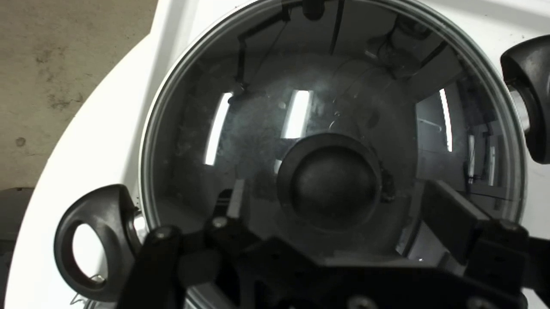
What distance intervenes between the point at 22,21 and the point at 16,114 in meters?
0.343

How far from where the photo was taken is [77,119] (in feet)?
1.192

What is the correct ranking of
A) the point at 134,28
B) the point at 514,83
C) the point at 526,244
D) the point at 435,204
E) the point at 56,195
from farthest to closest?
the point at 134,28 → the point at 56,195 → the point at 514,83 → the point at 435,204 → the point at 526,244

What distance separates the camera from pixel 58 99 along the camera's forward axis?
1171 millimetres

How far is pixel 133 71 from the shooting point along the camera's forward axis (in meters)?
0.356

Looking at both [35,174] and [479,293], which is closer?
[479,293]

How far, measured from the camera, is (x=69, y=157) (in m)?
0.365

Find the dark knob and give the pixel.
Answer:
(335, 193)

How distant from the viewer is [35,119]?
1.178 meters

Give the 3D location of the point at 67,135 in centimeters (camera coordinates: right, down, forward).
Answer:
(-24.0, -2.3, 36.5)

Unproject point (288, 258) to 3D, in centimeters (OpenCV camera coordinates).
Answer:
(0.4, 2.9, 9.0)

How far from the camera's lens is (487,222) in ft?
0.395

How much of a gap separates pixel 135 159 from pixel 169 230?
10.65 inches

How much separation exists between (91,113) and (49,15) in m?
1.102

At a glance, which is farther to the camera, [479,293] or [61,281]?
[61,281]

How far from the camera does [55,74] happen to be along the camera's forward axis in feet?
3.828

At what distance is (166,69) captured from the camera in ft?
1.129

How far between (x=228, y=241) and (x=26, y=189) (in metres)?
1.364
